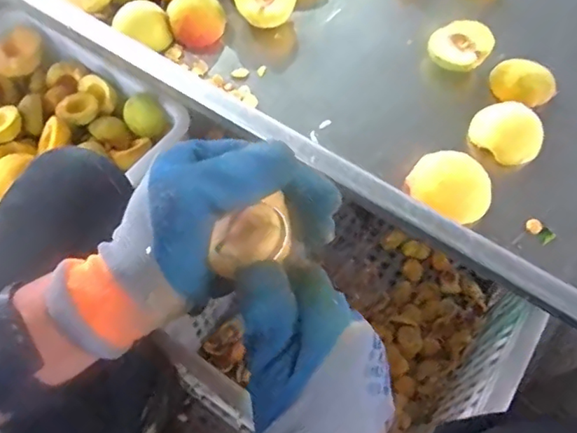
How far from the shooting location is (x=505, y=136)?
491 millimetres

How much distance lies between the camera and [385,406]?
0.993ft

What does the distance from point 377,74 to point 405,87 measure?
0.03m

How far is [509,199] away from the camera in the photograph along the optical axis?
490mm

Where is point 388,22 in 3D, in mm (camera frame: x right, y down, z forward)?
(101, -197, 568)

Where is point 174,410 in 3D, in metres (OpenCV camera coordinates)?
(-0.144, 0.245, 0.690)

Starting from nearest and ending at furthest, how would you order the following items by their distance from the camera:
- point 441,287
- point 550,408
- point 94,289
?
point 94,289 < point 550,408 < point 441,287

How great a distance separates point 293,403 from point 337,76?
0.35 meters

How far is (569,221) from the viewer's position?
1.558ft

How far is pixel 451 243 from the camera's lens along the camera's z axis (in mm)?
417

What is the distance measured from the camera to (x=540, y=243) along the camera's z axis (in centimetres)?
46.5

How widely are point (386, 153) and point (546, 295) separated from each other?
0.18 m

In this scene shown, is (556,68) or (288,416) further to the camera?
(556,68)

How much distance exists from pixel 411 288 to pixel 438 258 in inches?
2.68

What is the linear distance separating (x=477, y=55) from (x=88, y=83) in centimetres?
47.3

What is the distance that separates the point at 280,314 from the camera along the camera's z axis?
281mm

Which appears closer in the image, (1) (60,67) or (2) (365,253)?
(1) (60,67)

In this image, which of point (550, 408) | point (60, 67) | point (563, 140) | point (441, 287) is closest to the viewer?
point (563, 140)

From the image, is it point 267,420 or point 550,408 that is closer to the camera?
point 267,420

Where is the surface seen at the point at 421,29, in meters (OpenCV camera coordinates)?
(0.133, -0.188, 0.563)

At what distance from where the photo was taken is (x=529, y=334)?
556 mm

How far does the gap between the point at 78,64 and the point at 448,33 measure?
48.7 centimetres

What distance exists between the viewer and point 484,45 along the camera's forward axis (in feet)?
1.71
